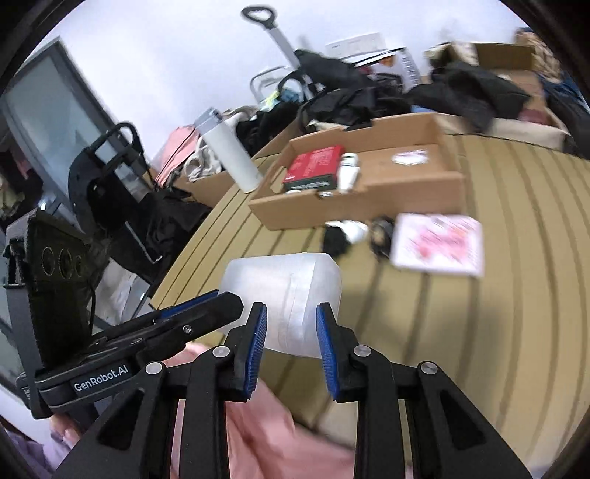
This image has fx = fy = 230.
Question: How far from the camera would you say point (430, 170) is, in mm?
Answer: 303

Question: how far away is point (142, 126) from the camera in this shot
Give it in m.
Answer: 1.214

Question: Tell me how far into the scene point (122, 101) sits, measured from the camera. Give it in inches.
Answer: 40.4

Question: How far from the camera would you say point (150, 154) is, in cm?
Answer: 133.3

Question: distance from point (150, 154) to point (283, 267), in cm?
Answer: 172.0

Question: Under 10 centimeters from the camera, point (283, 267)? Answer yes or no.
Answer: No.

